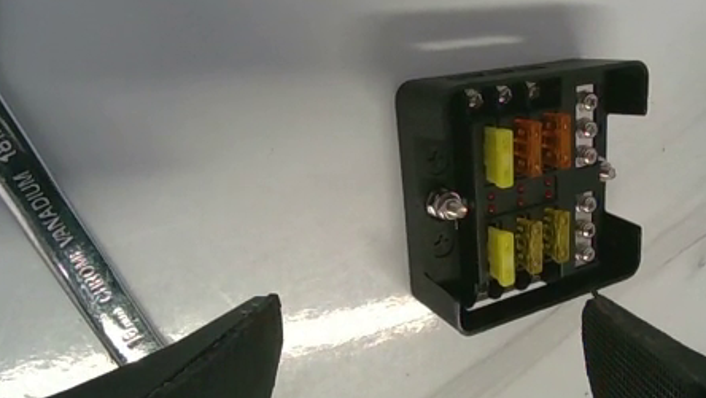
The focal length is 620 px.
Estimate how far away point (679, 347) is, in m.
0.106
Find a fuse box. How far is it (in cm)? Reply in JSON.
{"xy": [525, 198], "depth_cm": 22.1}
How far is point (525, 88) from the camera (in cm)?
20.8
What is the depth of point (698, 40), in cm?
27.9
